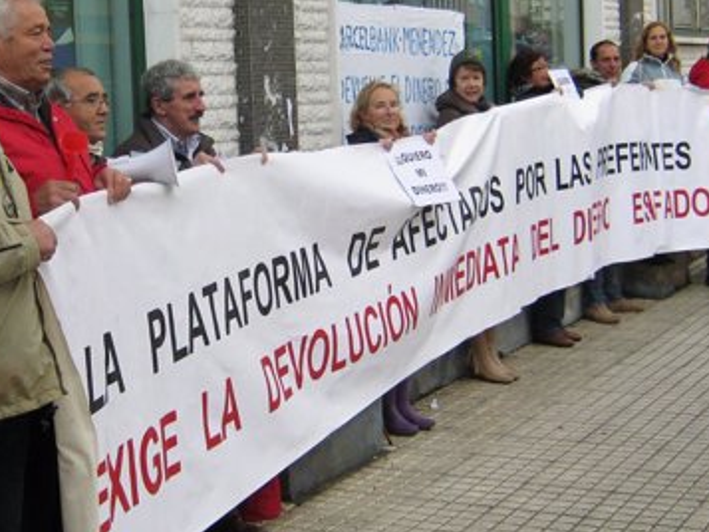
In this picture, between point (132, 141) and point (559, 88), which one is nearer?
point (132, 141)

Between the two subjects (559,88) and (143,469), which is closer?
(143,469)

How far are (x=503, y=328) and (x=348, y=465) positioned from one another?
2591 millimetres

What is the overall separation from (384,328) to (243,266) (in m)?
1.37

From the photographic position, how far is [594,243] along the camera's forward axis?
30.9 ft

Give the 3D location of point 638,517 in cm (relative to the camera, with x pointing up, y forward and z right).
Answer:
(-95, 575, 107)

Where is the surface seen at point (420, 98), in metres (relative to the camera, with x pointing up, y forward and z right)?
(1.07, 9.49, 0.42)

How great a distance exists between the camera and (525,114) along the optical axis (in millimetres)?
8427

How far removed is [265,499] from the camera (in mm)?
5683

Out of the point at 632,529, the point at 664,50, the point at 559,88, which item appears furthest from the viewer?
the point at 664,50

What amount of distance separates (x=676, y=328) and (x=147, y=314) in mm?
5683

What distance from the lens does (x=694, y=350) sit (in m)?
8.93

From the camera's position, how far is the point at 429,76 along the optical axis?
969 cm

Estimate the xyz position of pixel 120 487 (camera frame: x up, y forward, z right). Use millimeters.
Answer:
(-666, 4464, -704)

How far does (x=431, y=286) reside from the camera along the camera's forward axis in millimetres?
7085

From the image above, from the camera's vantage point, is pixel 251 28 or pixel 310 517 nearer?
pixel 310 517

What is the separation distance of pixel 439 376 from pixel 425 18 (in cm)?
279

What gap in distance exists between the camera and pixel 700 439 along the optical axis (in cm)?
687

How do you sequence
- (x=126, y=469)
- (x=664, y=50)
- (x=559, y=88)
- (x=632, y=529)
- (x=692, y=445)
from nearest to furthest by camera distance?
(x=126, y=469) < (x=632, y=529) < (x=692, y=445) < (x=559, y=88) < (x=664, y=50)

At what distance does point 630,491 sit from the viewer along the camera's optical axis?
6.08m

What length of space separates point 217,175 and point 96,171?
62 cm

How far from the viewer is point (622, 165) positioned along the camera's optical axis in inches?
385

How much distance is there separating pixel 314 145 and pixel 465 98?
0.93 meters
